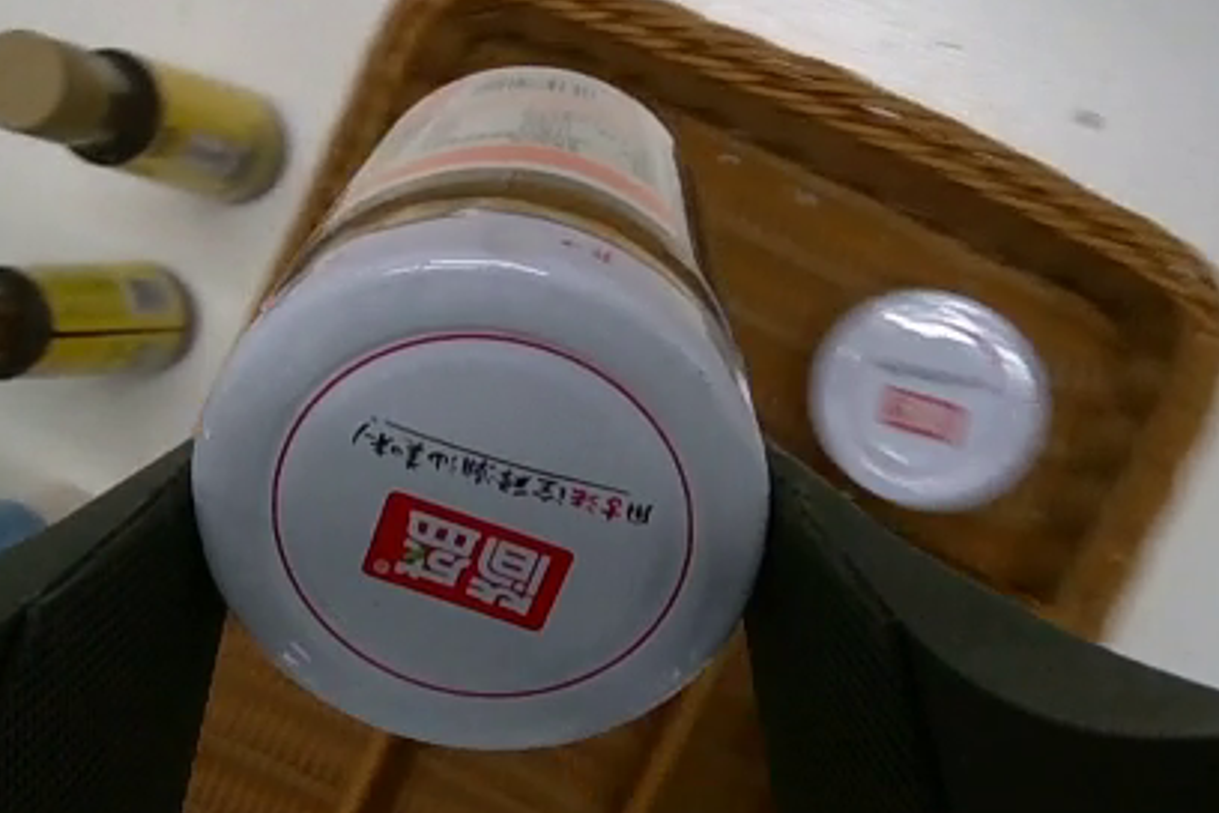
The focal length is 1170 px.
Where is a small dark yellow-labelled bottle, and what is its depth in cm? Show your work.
Position in the image: (201, 135)
Edge pixels: (112, 166), (145, 61)
Span in the image = sqrt((145 - 112)^2 + (166 - 61)^2) = 110 px
True span: about 3.4 cm
Distance = focal length * true span / span in the image = 1170 * 3.4 / 110 = 36.2 cm
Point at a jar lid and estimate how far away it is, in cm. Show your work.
Position in the image: (927, 381)
Edge pixels: (811, 400), (1047, 400)
Span in the image = 1047 - 811 = 236 px
True span: about 6.4 cm
Distance = focal length * true span / span in the image = 1170 * 6.4 / 236 = 31.7 cm
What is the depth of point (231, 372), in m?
0.12
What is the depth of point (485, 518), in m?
0.12
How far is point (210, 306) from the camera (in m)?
0.47
